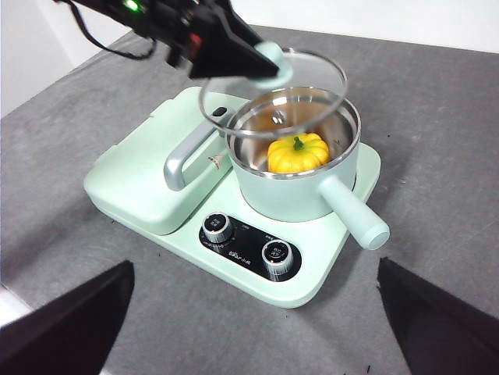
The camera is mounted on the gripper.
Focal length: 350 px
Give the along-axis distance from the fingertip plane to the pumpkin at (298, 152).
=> 30.5 cm
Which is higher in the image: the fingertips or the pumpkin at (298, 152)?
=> the pumpkin at (298, 152)
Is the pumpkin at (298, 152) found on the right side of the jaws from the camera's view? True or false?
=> true
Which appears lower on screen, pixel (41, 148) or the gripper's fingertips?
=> the gripper's fingertips
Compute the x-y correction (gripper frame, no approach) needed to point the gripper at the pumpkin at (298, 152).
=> right 5.1 cm; down 4.3 cm
